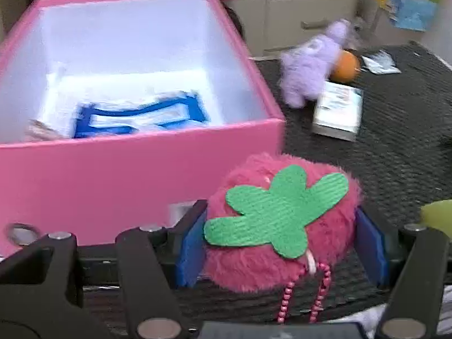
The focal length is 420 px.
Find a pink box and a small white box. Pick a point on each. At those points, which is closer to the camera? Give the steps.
Pink box: at (134, 44), depth ~ 47.3 cm
Small white box: at (336, 115), depth ~ 41.9 cm
Depths: 41.9 < 47.3
Closer: small white box
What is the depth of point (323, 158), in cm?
39.3
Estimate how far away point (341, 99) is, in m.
0.45
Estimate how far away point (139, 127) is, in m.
0.36
